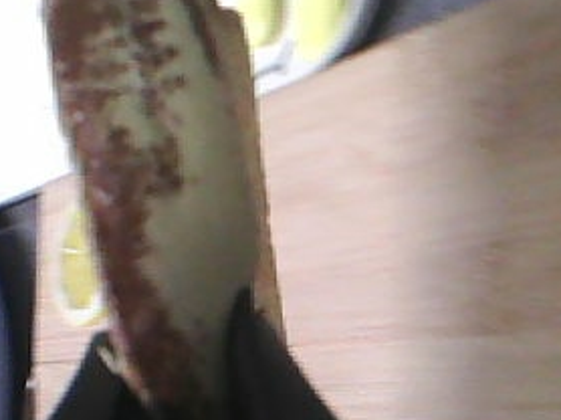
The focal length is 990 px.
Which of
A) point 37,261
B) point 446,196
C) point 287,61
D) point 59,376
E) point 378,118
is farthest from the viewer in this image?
point 37,261

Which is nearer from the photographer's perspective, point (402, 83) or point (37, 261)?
point (402, 83)

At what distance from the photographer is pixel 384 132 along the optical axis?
29.3 centimetres

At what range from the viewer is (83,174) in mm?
101

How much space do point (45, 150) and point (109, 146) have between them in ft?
1.337

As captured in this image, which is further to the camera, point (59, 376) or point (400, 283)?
point (59, 376)

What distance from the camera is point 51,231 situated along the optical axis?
0.440 metres

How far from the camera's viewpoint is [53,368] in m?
0.424

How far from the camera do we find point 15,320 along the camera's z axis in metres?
0.492

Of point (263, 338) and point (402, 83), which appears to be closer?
point (263, 338)

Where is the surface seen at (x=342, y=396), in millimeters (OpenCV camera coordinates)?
(17, 53, 294)

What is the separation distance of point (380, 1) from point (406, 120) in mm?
57

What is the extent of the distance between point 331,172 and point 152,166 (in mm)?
209

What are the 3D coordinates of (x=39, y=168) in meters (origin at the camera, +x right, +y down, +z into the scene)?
(-0.122, -0.020, 0.494)

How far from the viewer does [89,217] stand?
10.1cm

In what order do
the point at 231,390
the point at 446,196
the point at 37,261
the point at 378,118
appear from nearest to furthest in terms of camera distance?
the point at 231,390 < the point at 446,196 < the point at 378,118 < the point at 37,261

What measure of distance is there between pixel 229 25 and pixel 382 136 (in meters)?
0.175

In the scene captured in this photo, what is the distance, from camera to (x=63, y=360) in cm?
41.8

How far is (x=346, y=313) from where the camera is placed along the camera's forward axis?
0.972 ft

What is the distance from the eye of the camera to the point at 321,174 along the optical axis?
0.311 meters

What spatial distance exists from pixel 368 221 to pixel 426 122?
34 millimetres

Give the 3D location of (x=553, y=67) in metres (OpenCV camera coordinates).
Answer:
(0.066, -0.035, 0.251)
